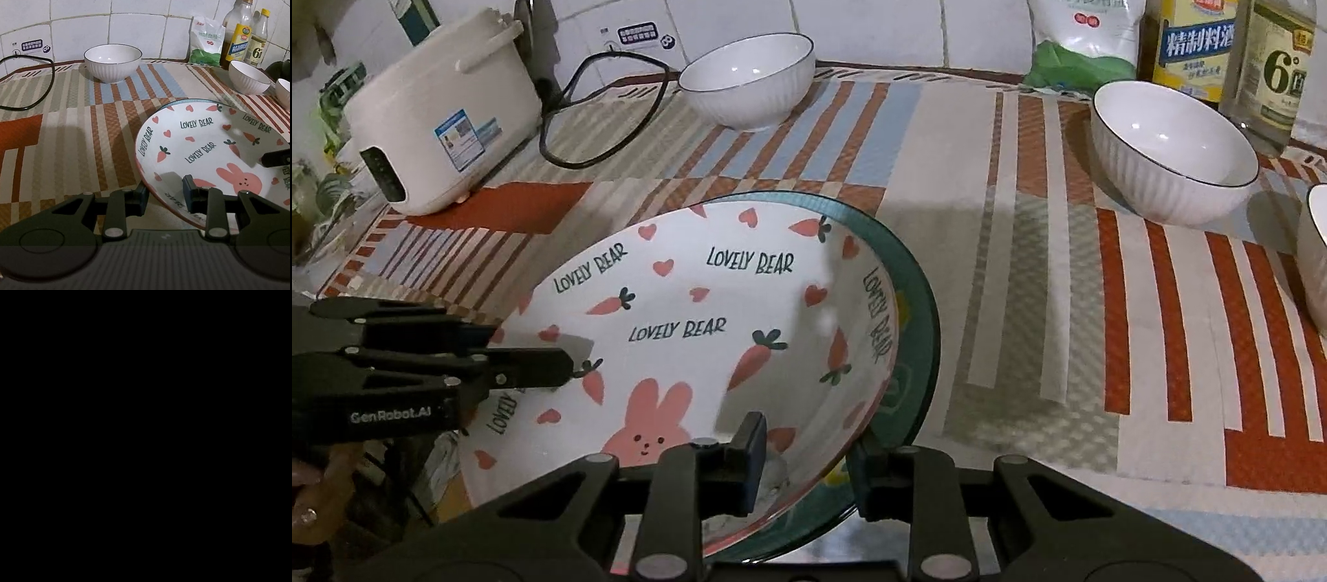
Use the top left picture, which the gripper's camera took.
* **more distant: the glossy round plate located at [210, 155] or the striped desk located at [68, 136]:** the striped desk
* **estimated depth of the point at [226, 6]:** 14 in
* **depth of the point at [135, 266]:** 2 in
